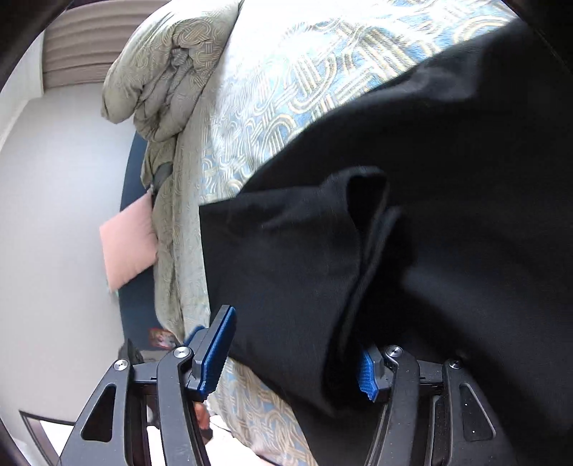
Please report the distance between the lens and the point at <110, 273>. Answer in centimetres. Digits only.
84.3
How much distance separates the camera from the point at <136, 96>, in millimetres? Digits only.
523
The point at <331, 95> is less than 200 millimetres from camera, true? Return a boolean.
true
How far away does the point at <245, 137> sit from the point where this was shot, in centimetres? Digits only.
23.7
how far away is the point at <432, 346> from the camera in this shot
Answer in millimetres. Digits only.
80
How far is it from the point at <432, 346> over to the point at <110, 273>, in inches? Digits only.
48.2
